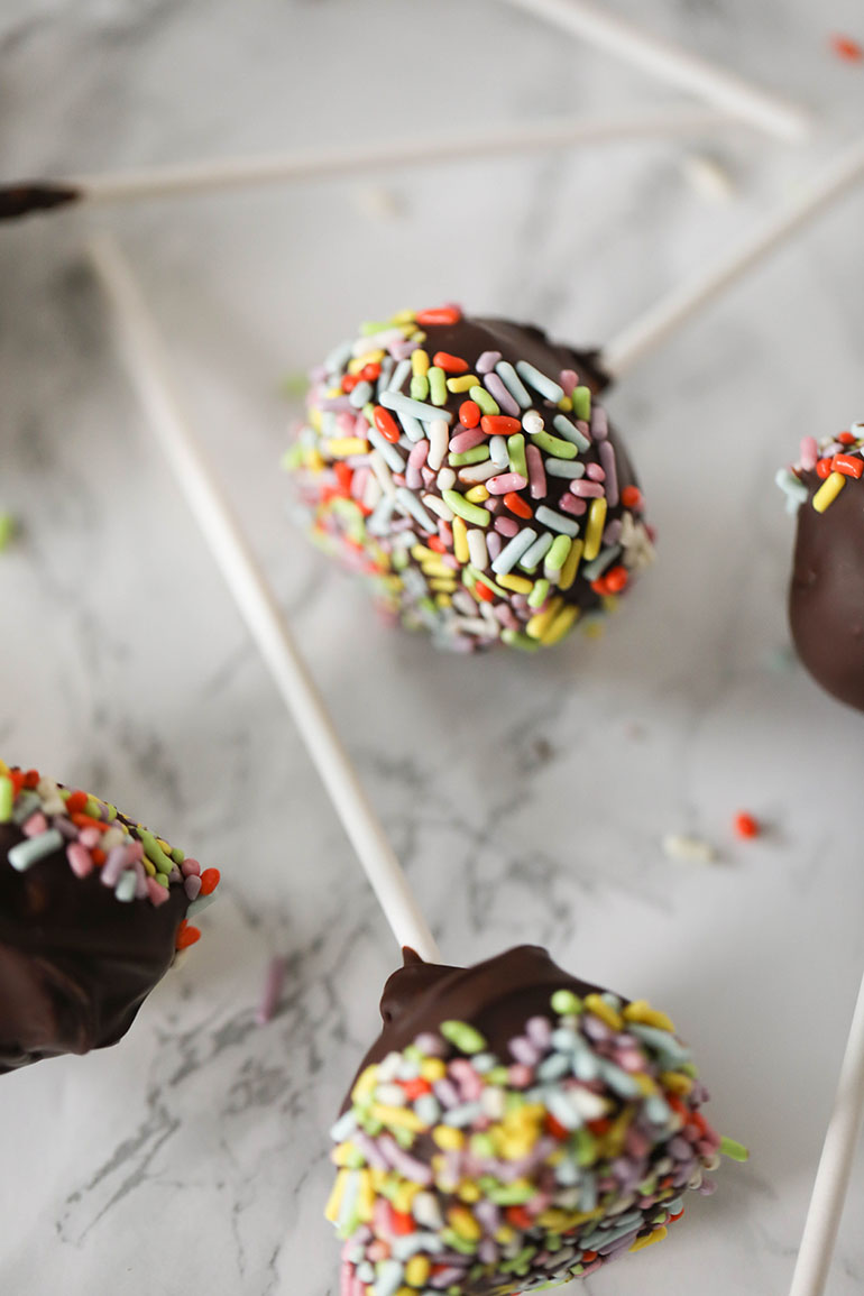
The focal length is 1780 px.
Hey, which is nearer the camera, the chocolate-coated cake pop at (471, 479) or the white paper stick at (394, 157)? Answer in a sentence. The nearer to the camera, of the chocolate-coated cake pop at (471, 479) and the white paper stick at (394, 157), is the chocolate-coated cake pop.
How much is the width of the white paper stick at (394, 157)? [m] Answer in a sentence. The span of the white paper stick at (394, 157) from edge to edge is 0.003 m.
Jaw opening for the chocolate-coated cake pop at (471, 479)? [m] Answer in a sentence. The breadth of the chocolate-coated cake pop at (471, 479) is about 0.038 m.
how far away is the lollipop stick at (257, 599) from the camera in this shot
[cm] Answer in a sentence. The lollipop stick at (257, 599) has a depth from the camera of 19.9 cm.
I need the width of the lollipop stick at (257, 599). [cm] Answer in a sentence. The lollipop stick at (257, 599) has a width of 0.4 cm.
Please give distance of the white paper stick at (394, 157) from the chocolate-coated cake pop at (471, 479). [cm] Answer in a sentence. Taking depth into account, the white paper stick at (394, 157) and the chocolate-coated cake pop at (471, 479) are 6.5 cm apart.
